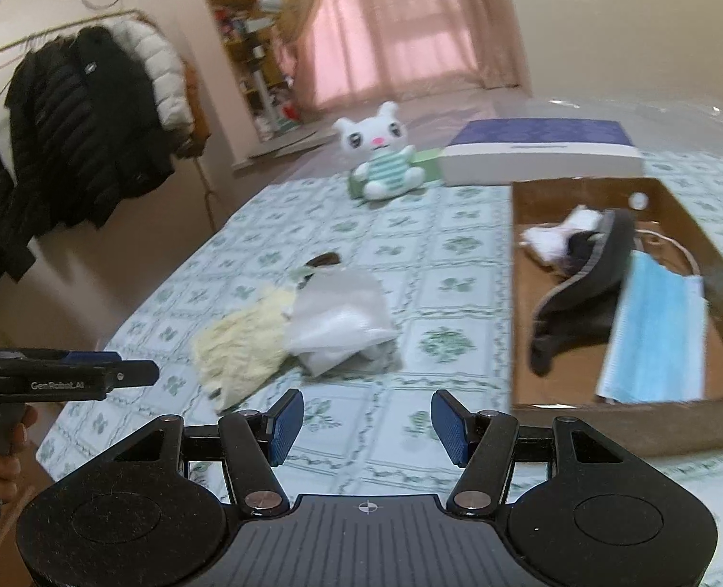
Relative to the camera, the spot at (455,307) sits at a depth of 35.4 cm.
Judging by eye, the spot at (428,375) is 29.5 cm from the camera.
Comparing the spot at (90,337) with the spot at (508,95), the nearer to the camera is the spot at (90,337).
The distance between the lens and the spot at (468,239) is 44.8 cm.
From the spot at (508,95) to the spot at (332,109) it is 117.1 cm.
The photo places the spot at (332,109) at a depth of 210.1 cm.
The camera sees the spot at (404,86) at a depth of 187.1 cm.
